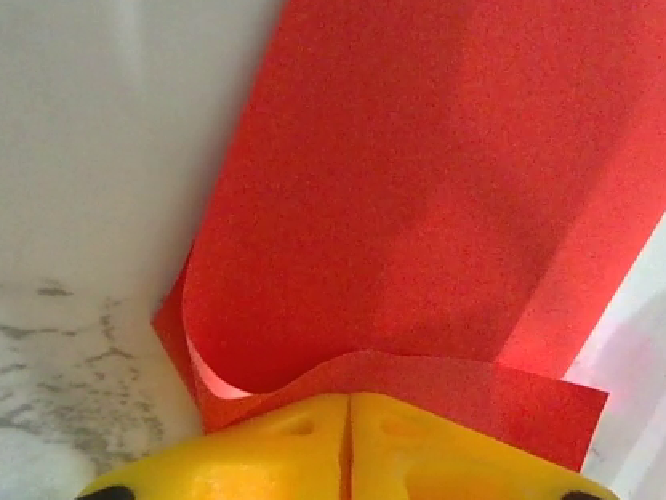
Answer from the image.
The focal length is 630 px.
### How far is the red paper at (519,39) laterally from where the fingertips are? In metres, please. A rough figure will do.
Best guess: 0.02 m right.

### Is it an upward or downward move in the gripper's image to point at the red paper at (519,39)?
Camera frame says up.

